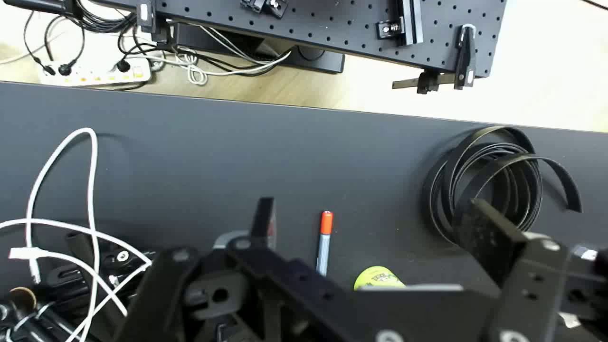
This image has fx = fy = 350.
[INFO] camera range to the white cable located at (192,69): 49 in
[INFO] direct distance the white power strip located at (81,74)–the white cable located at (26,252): 34 in
